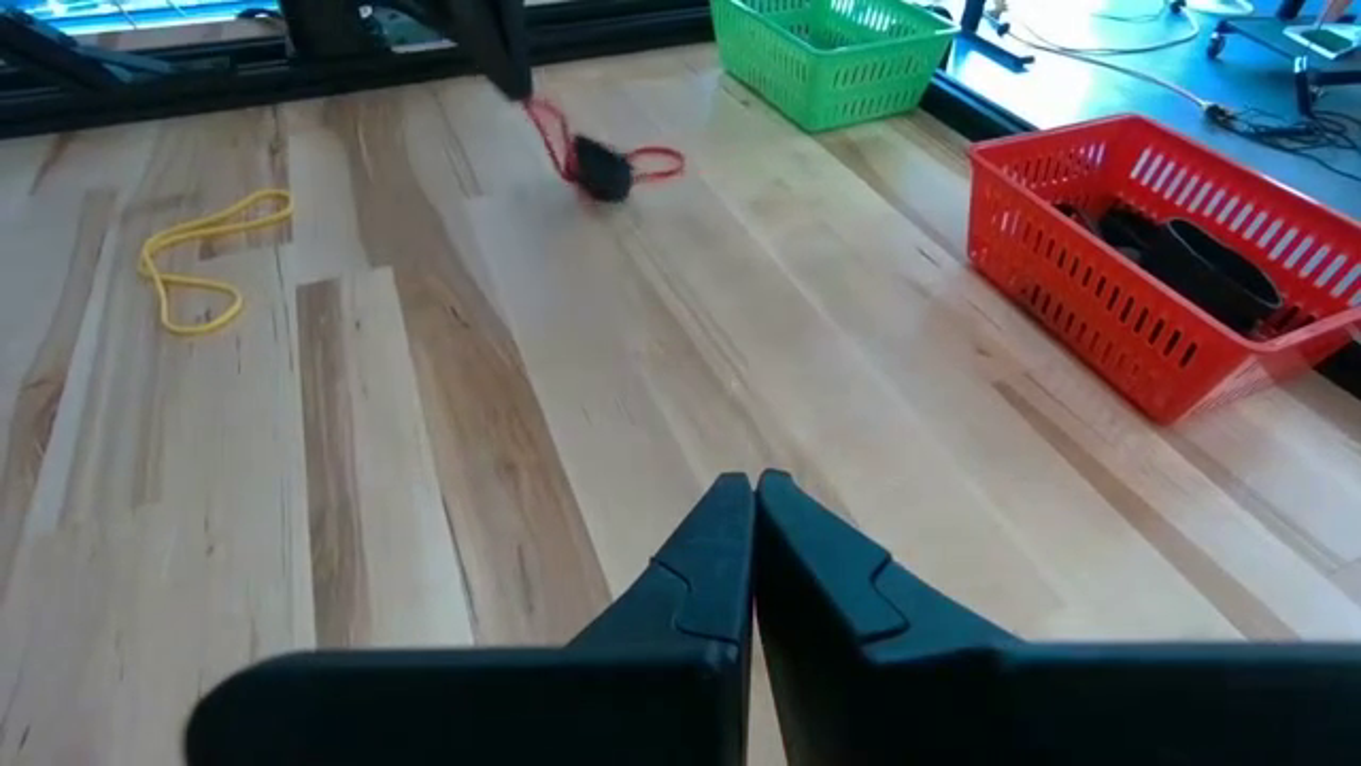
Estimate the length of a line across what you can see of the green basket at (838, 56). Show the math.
Actual size ~ 14.9 cm
Edge pixels: (724, 65), (936, 65)
Apparent size = 936 - 724 = 212 px
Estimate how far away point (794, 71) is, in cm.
43.0
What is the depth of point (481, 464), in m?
0.255
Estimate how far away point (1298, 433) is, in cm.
27.6
